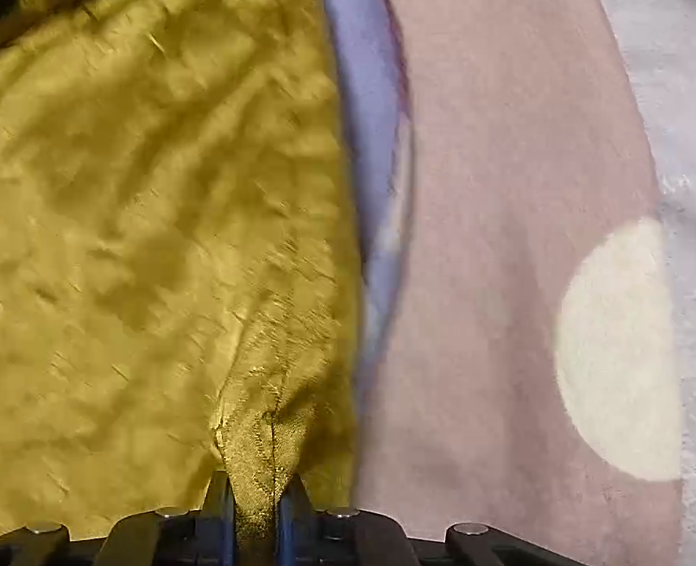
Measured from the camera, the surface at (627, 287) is 15.8 cm away.
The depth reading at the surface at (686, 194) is 16.2 cm.
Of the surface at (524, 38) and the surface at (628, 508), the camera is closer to the surface at (628, 508).
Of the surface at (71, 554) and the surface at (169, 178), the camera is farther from the surface at (169, 178).
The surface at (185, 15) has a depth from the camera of 23.0 cm.
